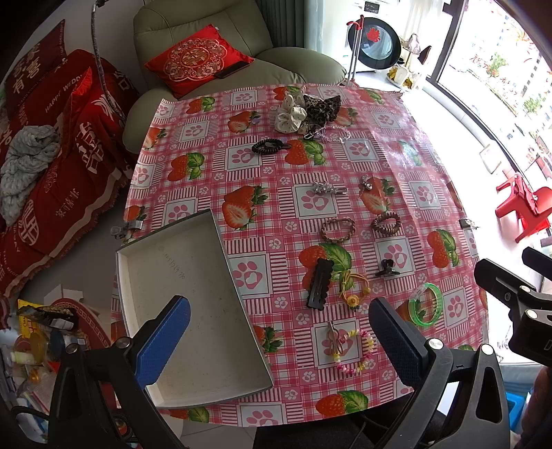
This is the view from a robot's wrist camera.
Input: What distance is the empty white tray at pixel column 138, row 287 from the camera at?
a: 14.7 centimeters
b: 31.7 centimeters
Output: b: 31.7 centimeters
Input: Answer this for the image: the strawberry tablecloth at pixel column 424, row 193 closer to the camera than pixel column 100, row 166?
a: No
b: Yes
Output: b: Yes
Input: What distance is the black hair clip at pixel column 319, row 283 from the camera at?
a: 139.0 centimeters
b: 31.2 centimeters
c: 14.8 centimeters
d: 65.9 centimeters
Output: b: 31.2 centimeters
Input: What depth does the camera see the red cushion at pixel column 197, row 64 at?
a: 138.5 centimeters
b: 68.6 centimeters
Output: b: 68.6 centimeters
